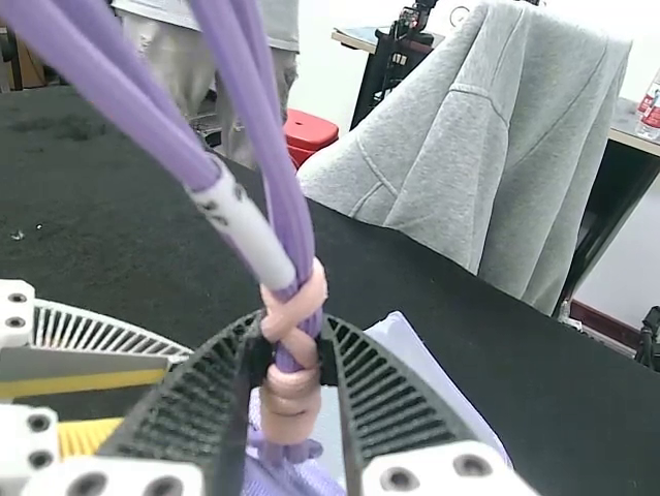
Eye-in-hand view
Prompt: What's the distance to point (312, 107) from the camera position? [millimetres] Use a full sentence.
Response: Seen from the camera, point (312, 107) lies at a depth of 2440 mm.

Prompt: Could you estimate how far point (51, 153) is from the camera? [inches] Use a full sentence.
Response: Point (51, 153) has a depth from the camera of 20 in.

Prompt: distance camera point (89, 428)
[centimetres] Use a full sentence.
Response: The camera is separated from point (89, 428) by 13 cm.

